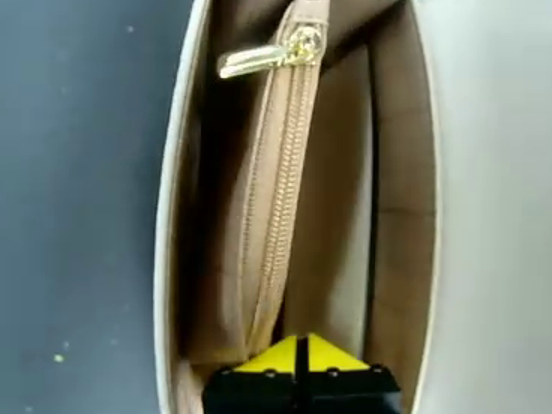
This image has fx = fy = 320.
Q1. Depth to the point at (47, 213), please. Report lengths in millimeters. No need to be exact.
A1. 135

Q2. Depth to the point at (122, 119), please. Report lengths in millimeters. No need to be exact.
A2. 156

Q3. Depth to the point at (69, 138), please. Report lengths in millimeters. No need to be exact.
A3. 142

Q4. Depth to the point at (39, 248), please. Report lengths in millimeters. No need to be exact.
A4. 132

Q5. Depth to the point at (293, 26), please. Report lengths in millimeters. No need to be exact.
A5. 70

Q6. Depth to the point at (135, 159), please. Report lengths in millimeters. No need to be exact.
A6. 160

